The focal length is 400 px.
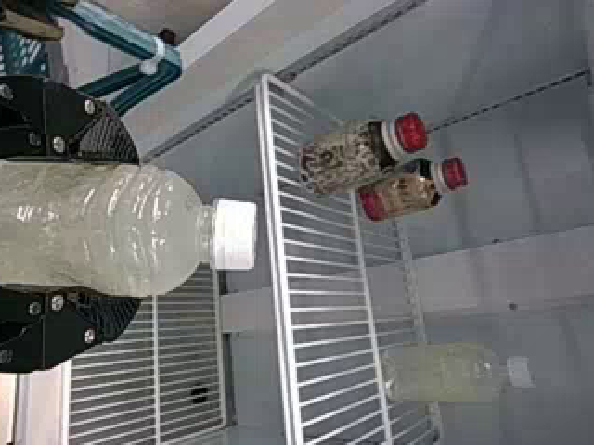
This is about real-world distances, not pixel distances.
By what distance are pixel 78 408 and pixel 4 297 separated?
2.237ft

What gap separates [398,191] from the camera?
0.51 metres

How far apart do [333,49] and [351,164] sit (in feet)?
0.43

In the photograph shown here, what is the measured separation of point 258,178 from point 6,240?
644 mm

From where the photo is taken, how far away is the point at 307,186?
0.45 metres

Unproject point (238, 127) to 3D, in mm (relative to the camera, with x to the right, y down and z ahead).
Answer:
(-84, -137, 571)

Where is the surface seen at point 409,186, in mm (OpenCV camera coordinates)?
(136, -45, 504)

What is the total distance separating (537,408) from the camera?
54.5cm

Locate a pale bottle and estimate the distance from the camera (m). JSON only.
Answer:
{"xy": [453, 371], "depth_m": 0.444}

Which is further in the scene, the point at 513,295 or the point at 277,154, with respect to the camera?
the point at 513,295

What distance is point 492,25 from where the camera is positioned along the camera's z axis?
439mm

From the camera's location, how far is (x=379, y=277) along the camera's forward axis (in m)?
0.67

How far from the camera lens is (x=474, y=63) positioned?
502 millimetres

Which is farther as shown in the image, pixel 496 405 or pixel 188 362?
pixel 188 362

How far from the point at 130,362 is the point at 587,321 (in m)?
0.72

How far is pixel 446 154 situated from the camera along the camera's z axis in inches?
26.18

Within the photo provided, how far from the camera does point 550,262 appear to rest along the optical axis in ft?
1.78

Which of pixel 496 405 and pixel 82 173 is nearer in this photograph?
pixel 82 173
